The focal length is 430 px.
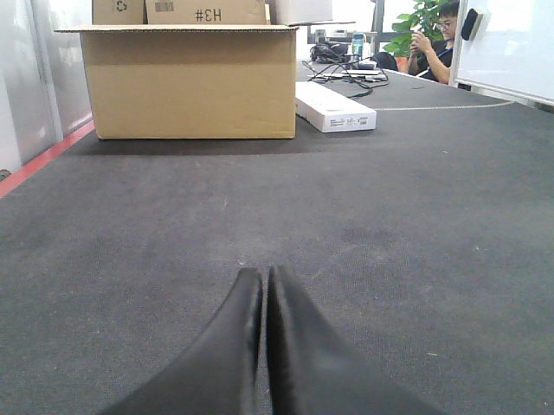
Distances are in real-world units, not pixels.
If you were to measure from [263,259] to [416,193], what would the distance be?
30.8cm

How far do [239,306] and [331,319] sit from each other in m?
0.312

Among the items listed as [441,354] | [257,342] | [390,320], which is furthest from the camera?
[390,320]

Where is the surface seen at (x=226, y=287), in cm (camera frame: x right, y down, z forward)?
(-4.2, 10.0, 43.0)

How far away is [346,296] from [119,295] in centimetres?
22.1

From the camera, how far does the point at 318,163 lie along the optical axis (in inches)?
31.83

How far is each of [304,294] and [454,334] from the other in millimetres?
322

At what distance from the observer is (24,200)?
0.649m

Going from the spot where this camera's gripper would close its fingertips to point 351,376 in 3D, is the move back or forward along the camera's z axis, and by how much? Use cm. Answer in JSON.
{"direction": "back", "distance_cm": 5.2}

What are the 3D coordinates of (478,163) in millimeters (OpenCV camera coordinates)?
(390, -46, 803)

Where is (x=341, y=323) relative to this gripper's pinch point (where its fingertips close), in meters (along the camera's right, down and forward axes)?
(0.064, 0.089, 0.258)

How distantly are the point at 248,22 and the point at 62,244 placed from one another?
1.995 feet

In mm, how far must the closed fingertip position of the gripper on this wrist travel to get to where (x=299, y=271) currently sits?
342

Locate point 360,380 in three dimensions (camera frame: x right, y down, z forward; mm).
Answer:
(14, 30, 67)

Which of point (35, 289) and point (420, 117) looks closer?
point (35, 289)

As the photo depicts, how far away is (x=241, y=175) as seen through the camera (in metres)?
0.747

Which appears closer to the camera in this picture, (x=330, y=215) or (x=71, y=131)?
(x=330, y=215)

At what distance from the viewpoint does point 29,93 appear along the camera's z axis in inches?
35.53

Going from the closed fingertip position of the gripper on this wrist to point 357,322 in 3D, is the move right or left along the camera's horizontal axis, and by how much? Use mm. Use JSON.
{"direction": "right", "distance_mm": 78}

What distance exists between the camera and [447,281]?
17.31 inches

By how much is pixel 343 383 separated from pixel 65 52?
120.8 cm

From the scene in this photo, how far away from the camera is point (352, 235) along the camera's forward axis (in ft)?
1.749

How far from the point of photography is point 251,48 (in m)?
0.892

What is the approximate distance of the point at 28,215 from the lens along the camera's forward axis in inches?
23.49

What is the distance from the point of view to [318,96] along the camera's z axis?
1.232 meters

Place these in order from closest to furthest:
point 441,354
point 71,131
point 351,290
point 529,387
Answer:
1. point 529,387
2. point 441,354
3. point 351,290
4. point 71,131
